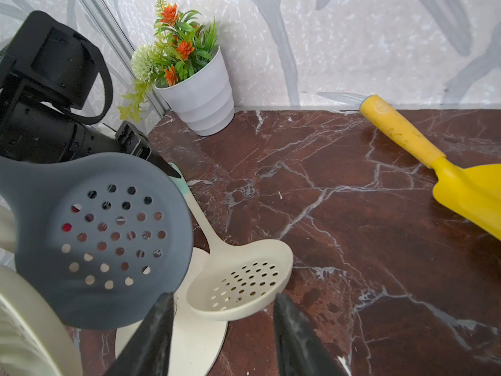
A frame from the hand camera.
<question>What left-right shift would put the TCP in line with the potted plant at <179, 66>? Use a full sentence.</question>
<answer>Relative to the jaws, the side-to-side position of the potted plant at <179, 66> is 6.7 cm left.</answer>
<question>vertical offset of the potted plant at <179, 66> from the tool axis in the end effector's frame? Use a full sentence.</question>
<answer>In gripper coordinates, the vertical correction needed to align with the potted plant at <179, 66> is 6.2 cm up.</answer>
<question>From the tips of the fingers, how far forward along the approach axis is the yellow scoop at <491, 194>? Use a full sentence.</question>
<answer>The yellow scoop at <491, 194> lies ahead of the gripper tips, along the gripper axis, by 10.5 cm.</answer>
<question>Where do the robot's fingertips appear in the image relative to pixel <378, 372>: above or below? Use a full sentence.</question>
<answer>The robot's fingertips appear above pixel <378, 372> in the image.</answer>
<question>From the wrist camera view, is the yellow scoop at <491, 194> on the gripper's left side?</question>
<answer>No.</answer>
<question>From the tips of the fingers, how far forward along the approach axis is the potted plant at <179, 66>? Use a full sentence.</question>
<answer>For the fingertips to be even with the potted plant at <179, 66>, the arm must advance 31.9 cm.</answer>
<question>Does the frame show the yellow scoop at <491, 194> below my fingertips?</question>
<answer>No.</answer>
